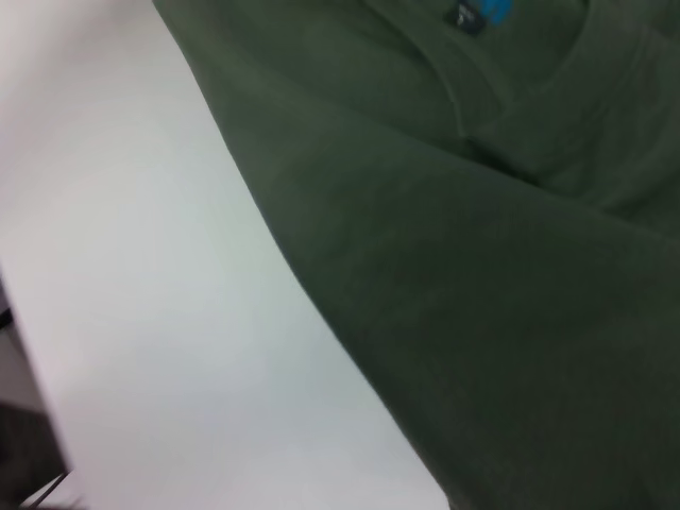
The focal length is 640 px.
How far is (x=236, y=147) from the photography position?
12.10 inches

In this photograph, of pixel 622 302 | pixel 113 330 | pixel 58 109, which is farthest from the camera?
pixel 58 109

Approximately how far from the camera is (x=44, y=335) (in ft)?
1.024

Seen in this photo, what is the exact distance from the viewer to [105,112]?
14.17 inches

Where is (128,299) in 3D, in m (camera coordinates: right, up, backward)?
(-0.103, -0.019, -0.305)

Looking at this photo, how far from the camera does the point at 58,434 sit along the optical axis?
0.287 meters

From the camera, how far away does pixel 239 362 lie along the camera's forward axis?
27.2cm

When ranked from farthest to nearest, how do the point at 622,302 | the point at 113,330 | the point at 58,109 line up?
the point at 58,109, the point at 113,330, the point at 622,302

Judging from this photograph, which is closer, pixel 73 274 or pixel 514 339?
pixel 514 339

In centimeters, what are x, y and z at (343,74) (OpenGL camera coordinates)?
(-0.1, 8.7, -30.8)

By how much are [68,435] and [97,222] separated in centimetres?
10.6

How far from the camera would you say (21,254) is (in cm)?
33.8

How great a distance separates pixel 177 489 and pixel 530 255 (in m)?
0.167

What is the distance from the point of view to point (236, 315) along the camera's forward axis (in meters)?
0.282

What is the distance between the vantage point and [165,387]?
0.919 ft

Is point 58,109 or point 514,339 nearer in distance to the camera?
point 514,339

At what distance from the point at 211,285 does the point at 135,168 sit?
3.47 inches

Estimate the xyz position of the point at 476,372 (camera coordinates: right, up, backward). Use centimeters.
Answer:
(4.7, -4.1, -23.2)

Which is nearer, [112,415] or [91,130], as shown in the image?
[112,415]

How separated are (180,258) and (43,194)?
102 millimetres

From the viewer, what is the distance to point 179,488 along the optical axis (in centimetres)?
26.0

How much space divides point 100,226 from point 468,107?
0.624ft

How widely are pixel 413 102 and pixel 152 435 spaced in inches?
7.29
